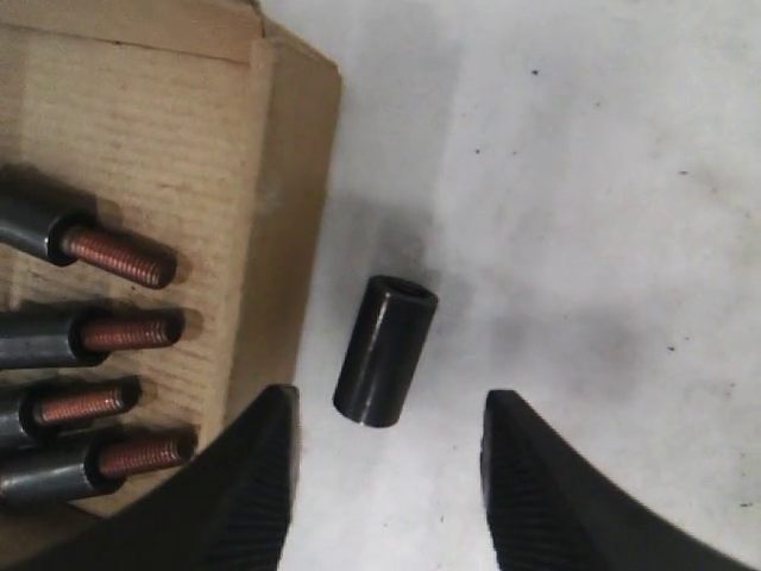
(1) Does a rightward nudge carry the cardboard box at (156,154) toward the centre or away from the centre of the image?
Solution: Toward the centre.
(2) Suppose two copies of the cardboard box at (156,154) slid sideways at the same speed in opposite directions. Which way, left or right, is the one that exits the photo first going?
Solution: Left.
